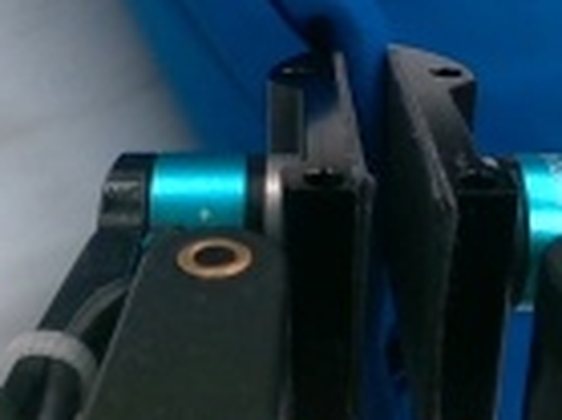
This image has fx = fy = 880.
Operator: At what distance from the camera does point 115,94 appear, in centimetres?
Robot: Approximately 17.4 centimetres
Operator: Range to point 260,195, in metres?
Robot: Approximately 0.087 metres
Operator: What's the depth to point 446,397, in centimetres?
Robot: Approximately 9.1 centimetres
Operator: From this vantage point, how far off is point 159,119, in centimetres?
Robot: Approximately 17.3 centimetres
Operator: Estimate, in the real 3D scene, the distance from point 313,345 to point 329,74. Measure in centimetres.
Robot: Approximately 3.5 centimetres
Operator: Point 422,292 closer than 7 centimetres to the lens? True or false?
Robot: False
